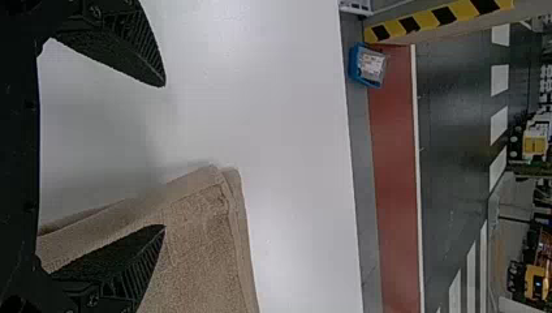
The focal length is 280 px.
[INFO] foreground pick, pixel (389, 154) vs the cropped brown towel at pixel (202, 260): The cropped brown towel at pixel (202, 260).
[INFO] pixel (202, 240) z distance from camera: 0.25 m.
